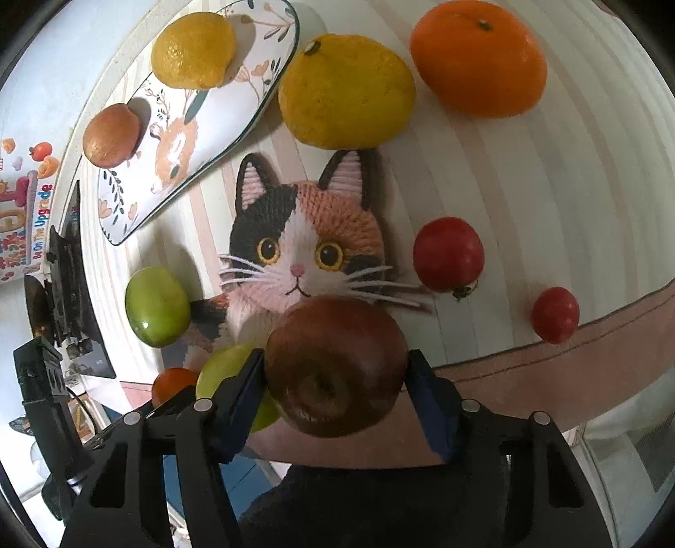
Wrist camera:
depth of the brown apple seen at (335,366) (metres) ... 0.09
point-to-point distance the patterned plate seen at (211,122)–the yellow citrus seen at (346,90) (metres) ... 0.12
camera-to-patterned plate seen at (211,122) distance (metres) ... 0.14
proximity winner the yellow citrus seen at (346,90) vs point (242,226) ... yellow citrus seen at (346,90)
